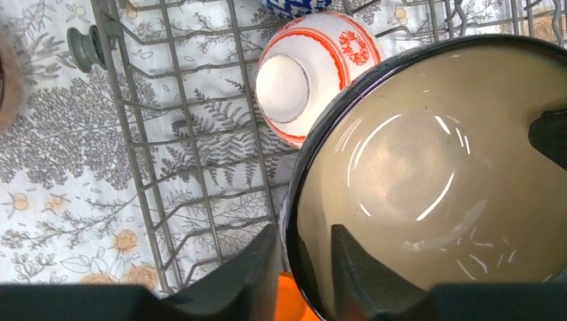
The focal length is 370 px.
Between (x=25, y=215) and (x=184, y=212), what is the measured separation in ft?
0.446

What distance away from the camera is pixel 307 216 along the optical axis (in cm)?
12.8

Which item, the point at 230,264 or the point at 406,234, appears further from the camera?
the point at 406,234

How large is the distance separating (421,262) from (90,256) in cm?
30.2

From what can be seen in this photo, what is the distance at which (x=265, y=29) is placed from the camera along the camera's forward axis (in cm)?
34.4

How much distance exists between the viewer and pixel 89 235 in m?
0.344

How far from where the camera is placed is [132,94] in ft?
1.054

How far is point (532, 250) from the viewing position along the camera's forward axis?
0.149 m

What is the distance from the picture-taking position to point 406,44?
35.4 cm

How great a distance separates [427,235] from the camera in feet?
0.557

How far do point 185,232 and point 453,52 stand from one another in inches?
11.72

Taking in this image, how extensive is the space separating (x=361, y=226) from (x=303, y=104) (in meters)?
0.115

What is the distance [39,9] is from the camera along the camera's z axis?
1.083ft

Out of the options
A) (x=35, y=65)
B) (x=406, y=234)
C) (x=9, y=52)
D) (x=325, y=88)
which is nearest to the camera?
(x=406, y=234)

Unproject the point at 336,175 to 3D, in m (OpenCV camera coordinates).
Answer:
(0.023, 0.006, 0.157)

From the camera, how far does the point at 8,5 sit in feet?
1.077

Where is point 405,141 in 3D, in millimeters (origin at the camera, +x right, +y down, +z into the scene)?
(56, -9, 167)

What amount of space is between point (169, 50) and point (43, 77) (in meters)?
0.107

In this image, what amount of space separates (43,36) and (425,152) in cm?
32.9

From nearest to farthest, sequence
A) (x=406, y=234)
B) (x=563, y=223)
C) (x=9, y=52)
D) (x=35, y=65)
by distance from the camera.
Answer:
(x=563, y=223), (x=406, y=234), (x=9, y=52), (x=35, y=65)

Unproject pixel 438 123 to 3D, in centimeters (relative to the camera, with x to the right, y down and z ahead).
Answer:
(6.9, -1.6, 16.0)

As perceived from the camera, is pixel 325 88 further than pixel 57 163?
No

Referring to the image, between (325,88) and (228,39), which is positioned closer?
(325,88)
